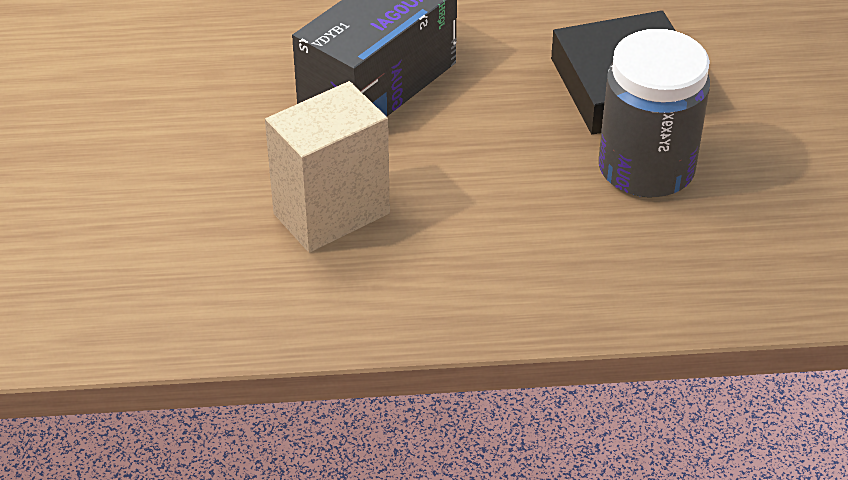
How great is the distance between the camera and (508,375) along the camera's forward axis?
106.5cm

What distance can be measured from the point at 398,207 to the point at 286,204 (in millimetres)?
86

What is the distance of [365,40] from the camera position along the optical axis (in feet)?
3.87

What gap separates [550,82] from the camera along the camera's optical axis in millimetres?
1257

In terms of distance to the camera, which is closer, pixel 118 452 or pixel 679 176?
pixel 679 176

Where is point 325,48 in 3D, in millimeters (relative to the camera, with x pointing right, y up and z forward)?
(-73, 141, 1172)

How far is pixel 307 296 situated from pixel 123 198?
0.558ft

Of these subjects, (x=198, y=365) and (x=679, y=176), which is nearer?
(x=198, y=365)

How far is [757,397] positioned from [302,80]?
0.82 meters

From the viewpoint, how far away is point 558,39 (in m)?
1.25

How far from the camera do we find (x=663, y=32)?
1.13 meters

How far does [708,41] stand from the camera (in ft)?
4.24

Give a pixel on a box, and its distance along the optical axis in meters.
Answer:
(376,49), 1.172 meters

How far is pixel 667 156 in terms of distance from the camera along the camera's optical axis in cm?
112.9

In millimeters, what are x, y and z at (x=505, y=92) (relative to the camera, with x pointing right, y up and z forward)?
(64, 116, 1248)

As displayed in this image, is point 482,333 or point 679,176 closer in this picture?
point 482,333

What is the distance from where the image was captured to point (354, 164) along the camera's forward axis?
109.5 centimetres

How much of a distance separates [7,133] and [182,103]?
0.441 ft
